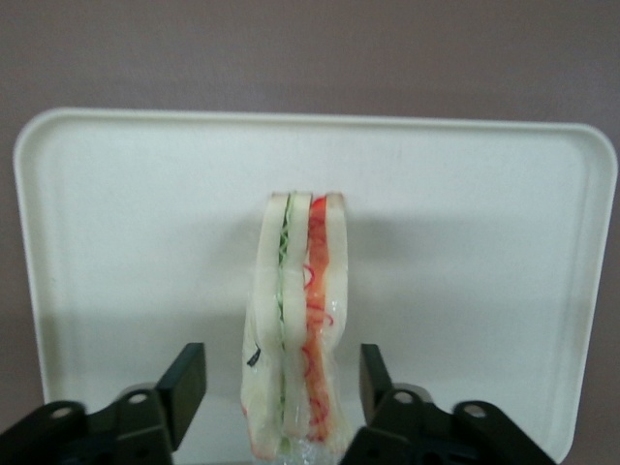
Q1. Would you say the tray @ <127, 213> is left or right of the gripper?
A1. Left.

Q2. What is the Euclidean distance from the gripper fingertips to the sandwich @ <300, 321>?
A2. 2.7 centimetres.

Q3. To point my fingers straight at the tray @ <127, 213>, up or down in my image?
A3. Up.

Q4. How far forward, along the gripper's axis, is the tray @ <127, 213> from the tips of the jaws?
A4. 8.1 centimetres.

